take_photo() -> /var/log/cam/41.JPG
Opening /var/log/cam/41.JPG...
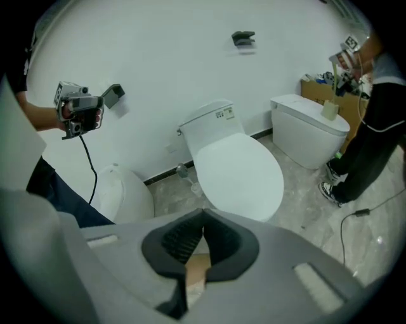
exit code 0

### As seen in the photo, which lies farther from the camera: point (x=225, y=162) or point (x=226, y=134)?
Point (x=226, y=134).

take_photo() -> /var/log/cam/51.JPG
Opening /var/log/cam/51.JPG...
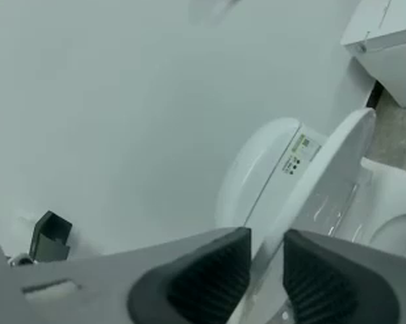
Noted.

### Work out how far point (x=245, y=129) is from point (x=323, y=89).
Roughly 43.1 cm.

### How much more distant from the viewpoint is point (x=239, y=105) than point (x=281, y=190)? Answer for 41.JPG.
Roughly 54.2 cm.

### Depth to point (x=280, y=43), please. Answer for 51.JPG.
Roughly 66.8 cm.

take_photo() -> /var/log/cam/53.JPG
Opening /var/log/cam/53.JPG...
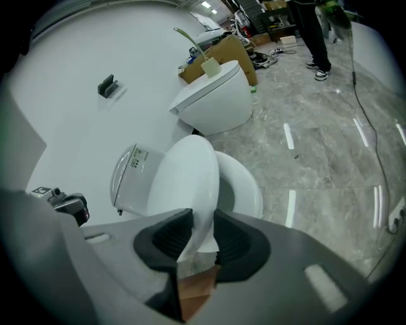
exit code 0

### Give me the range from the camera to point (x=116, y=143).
Roughly 58.9 cm.

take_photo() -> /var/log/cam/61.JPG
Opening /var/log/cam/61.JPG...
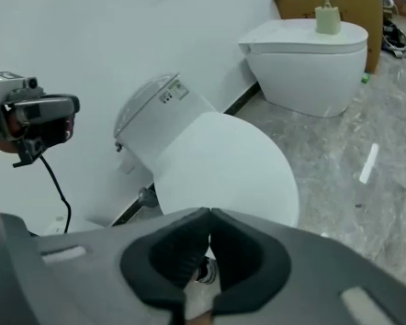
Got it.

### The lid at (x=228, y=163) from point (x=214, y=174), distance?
Roughly 4.6 cm.

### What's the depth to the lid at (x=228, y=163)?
Roughly 34.8 cm.

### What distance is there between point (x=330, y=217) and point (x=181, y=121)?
Roughly 76.7 cm.

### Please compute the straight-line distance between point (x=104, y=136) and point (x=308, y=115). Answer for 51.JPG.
Roughly 79.8 cm.

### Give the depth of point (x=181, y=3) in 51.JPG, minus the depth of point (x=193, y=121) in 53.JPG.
-30.3 cm.

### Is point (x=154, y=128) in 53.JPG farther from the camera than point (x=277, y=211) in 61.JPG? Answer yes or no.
Yes.

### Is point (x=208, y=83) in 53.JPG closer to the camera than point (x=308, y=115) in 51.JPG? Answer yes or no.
Yes.

